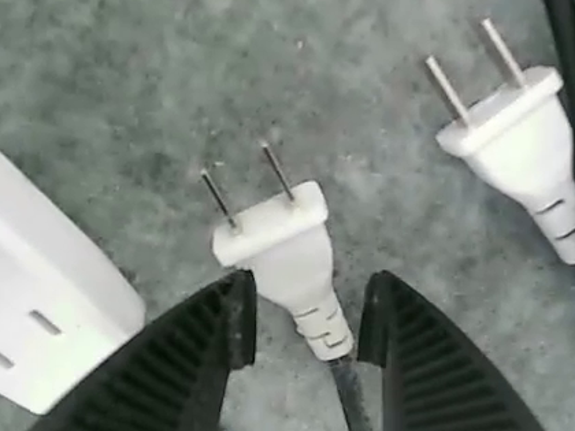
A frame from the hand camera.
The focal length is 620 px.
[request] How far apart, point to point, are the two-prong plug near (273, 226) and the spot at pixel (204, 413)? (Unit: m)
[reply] 0.040 m.
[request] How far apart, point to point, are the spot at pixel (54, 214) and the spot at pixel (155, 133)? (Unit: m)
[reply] 0.025 m.
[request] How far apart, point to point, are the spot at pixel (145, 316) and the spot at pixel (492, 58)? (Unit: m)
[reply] 0.092 m.
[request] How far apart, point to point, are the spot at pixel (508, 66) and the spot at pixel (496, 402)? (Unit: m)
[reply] 0.064 m.
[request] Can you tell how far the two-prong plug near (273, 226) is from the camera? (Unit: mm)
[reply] 127 mm.
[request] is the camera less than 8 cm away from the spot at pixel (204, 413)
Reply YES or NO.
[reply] NO.
